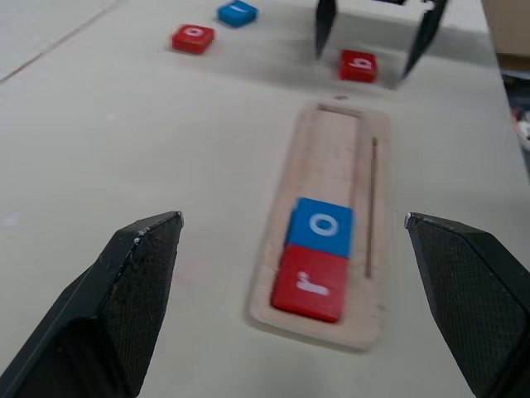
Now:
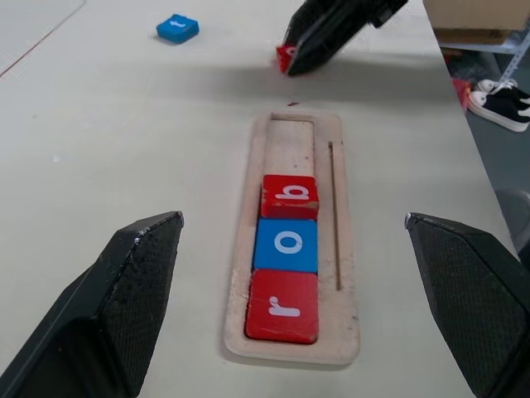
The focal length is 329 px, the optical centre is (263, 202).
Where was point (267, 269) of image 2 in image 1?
[300, 246]
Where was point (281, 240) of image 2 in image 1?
[317, 221]
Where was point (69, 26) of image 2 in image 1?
[136, 0]
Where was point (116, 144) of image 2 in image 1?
[167, 112]
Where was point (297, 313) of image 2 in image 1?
[324, 292]
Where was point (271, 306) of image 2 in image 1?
[299, 281]
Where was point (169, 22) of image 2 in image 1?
[229, 6]
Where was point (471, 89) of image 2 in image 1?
[517, 119]
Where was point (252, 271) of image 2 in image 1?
[285, 246]
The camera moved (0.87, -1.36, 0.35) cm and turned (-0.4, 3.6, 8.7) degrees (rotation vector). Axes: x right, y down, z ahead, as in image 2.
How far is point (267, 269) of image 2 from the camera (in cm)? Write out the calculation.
Match in image 1: (300, 246)
Lens distortion: small
Without the rotation = (300, 246) rotated by (0.4, -3.6, -8.7) degrees = (285, 239)
Shift in y = 239 - 269 = -30 px
Pixels from centre = 239 - 202 = 37 px
Depth = (focal length · move down - pixels from centre · move ahead) / shift = (329 · (-1.36) - 37 · 0.35) / (-30) = (-447.44 - 12.95) / (-30) = -460.39 / (-30) = 15.3 cm
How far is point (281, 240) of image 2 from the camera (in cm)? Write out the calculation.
Match in image 1: (317, 221)
Lens distortion: small
Without the rotation = (317, 221) rotated by (0.4, -3.6, -8.7) degrees = (298, 212)
Shift in y = 212 - 240 = -28 px
Pixels from centre = 212 - 202 = 10 px
Depth = (focal length · move down - pixels from centre · move ahead) / shift = (329 · (-1.36) - 10 · 0.35) / (-28) = (-447.44 - 3.5) / (-28) = -450.94 / (-28) = 16.1 cm
